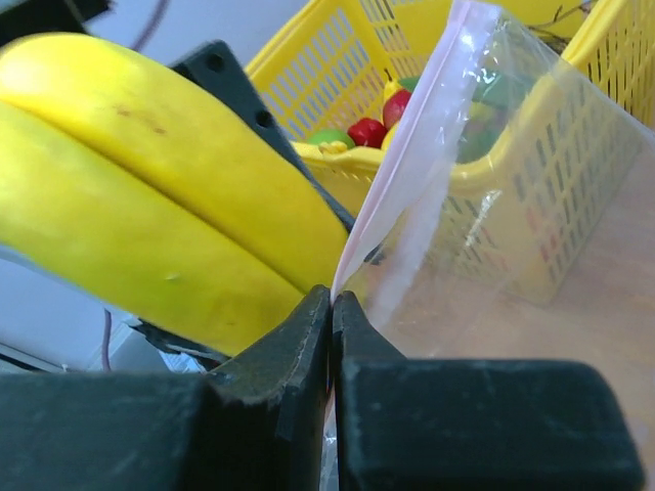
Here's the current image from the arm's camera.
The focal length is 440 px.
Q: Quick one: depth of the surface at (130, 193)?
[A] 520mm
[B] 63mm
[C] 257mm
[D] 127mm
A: D
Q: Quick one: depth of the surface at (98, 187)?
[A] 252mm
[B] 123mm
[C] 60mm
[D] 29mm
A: B
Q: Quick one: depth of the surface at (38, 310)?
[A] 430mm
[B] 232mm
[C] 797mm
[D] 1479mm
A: C
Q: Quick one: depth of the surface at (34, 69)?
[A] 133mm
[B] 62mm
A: A
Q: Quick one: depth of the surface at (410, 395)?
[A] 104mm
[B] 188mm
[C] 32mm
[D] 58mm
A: C
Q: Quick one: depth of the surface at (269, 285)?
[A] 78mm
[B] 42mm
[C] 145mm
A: C
